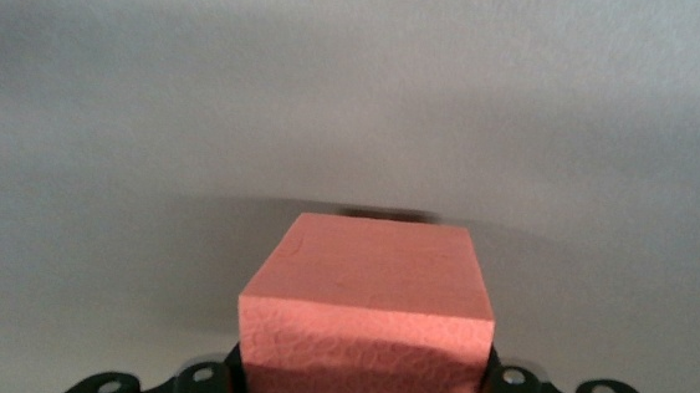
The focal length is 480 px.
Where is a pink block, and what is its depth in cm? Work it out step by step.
Location: (368, 320)
Edges: (241, 335), (492, 335)
Span in the image = 492 - 241 = 251 px
Real span: about 6.0 cm
Depth = focal length * real span / span in the image = 480 * 6.0 / 251 = 11.5 cm
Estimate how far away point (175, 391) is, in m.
0.107
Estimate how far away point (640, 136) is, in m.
0.177
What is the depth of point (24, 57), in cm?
17.3
